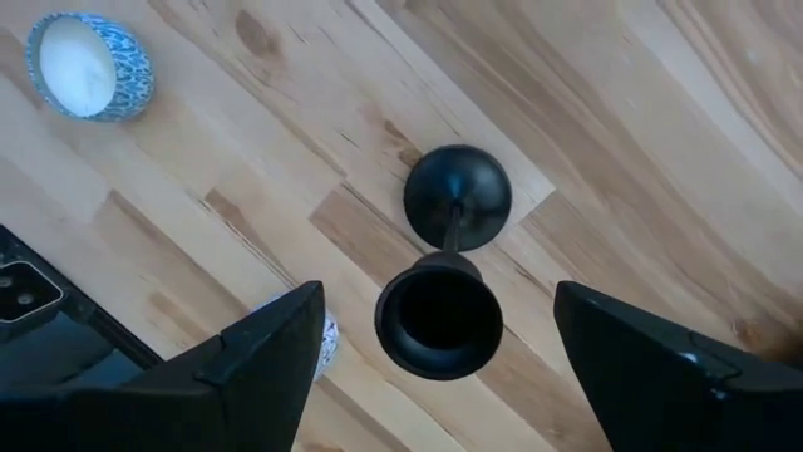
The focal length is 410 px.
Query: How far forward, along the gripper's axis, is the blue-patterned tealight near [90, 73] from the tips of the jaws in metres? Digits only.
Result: 0.165
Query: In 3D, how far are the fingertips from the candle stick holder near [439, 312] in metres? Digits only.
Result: 0.005
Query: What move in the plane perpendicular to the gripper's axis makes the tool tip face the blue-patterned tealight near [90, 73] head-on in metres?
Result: left: 0.205 and up: 0.058
